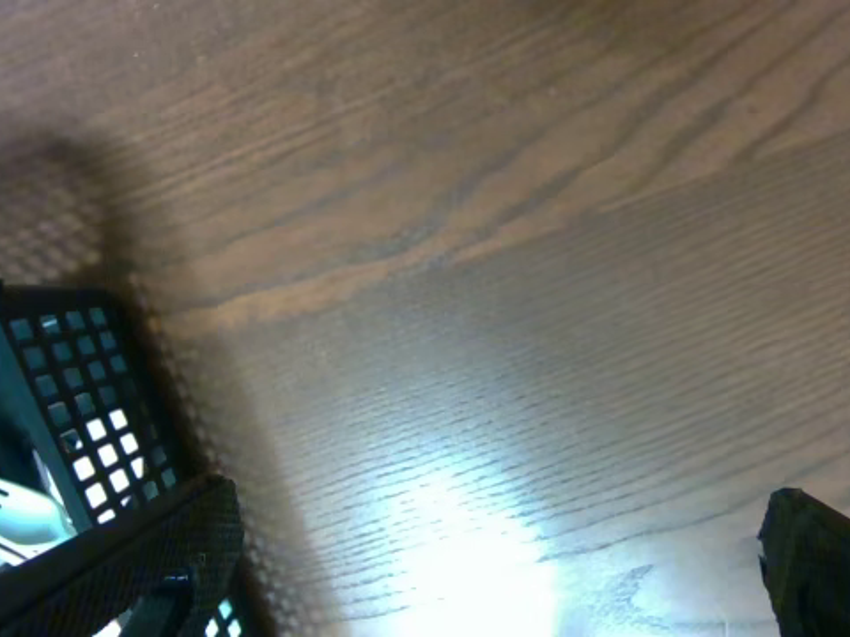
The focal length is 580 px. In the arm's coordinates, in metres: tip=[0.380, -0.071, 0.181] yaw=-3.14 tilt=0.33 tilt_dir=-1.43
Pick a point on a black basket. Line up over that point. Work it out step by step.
Black basket: at (46, 390)
Where the gripper would land: (515, 346)
Gap right in the image ≈ -0.188 m
Gap up in the image ≈ -0.011 m
Image right, in the arm's axes = (cos(yaw), sin(yaw)) = (cos(-3.14), sin(-3.14)) = (-1.000, -0.002)
Image up, in the arm's axes = (-sin(yaw), cos(yaw)) = (0.002, -1.000)
Move = gap right × image right + gap up × image up = -0.188 × (-1.000, -0.002) + (-0.011) × (0.002, -1.000) = (0.188, 0.011) m
New position = tip + move = (0.380, -0.071) + (0.188, 0.011) = (0.568, -0.060) m
Distance to move = √(0.188² + 0.011²) = 0.188 m
Lined up already (within 0.02 m)? 0.188 ≥ 0.02, so no
